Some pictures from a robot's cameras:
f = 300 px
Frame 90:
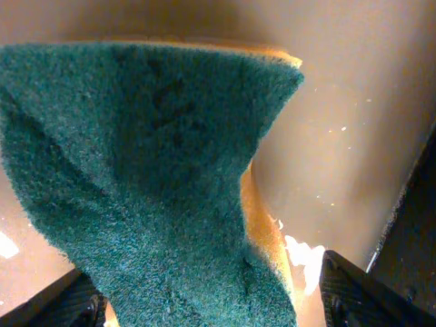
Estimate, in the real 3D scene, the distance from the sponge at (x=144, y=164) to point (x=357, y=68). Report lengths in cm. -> Straight line: 7.6 cm.
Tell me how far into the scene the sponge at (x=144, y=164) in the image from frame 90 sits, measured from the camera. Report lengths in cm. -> 6.1 cm or so.
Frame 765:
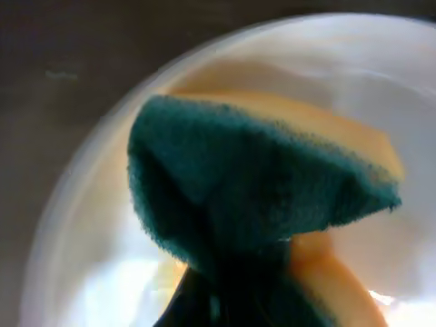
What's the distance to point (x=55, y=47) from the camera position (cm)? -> Close to 10.2 cm.
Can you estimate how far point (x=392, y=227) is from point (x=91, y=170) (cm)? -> Around 11.4 cm.
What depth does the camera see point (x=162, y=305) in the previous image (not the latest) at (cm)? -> 7.5 cm, roughly.
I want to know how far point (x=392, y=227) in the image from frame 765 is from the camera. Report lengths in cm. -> Its depth is about 11.1 cm.
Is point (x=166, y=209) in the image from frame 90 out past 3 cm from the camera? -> Yes
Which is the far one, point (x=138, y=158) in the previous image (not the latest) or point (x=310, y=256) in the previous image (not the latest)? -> Looks like point (x=310, y=256) in the previous image (not the latest).
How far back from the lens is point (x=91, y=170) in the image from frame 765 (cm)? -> Maybe 10.7 cm.
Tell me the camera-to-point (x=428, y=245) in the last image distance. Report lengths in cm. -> Maybe 11.1 cm.
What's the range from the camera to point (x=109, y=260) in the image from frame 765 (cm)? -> 10.9 cm, roughly.
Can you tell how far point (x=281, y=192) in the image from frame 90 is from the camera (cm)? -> Somewhere near 11.0 cm.
